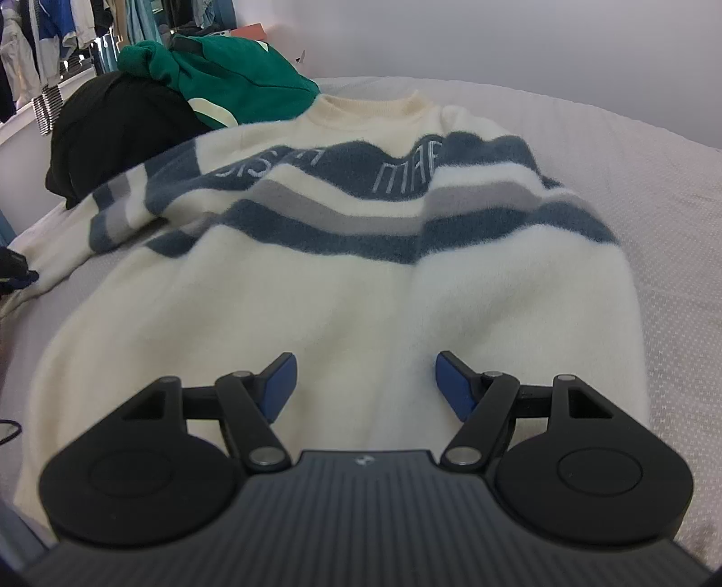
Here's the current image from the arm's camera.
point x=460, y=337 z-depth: 161 millimetres
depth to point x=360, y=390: 171 millimetres
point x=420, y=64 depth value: 1365 millimetres
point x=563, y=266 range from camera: 162 millimetres
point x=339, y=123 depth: 442 millimetres
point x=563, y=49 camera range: 1003 millimetres
